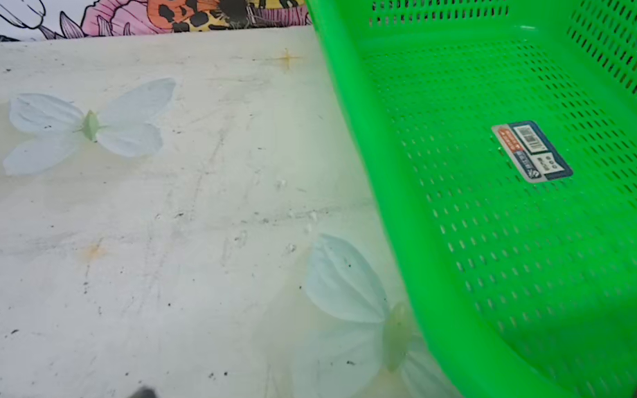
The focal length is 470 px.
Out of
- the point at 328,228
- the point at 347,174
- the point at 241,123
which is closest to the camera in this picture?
the point at 328,228

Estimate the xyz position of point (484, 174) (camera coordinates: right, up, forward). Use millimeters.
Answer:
(103, 14, 276)

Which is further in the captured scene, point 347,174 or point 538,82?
point 538,82

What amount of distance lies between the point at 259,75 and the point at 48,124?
13.9cm

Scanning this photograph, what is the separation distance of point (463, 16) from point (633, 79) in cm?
14.8

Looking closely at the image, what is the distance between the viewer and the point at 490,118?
0.311 metres

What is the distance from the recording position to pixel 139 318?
0.783 ft

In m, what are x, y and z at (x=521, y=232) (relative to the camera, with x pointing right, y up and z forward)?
(0.113, -0.018, 0.247)

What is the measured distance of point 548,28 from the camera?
37.6cm

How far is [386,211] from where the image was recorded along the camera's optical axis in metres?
0.145

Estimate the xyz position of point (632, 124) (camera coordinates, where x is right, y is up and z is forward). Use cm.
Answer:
(22.6, 4.9, 30.0)

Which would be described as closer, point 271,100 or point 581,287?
point 581,287

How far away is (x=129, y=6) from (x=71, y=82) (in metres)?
0.101

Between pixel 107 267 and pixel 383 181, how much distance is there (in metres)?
0.168

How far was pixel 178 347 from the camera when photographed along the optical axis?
22.8cm

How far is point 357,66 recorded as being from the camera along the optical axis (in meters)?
0.191

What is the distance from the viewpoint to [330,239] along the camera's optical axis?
26.0cm

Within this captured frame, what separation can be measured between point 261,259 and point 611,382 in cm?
17.4

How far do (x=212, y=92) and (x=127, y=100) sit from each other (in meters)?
0.057

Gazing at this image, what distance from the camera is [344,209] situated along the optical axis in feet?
0.895

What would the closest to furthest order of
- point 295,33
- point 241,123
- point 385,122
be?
point 385,122 < point 241,123 < point 295,33

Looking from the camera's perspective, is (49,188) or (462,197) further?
(49,188)

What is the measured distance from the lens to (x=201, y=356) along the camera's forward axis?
224 millimetres
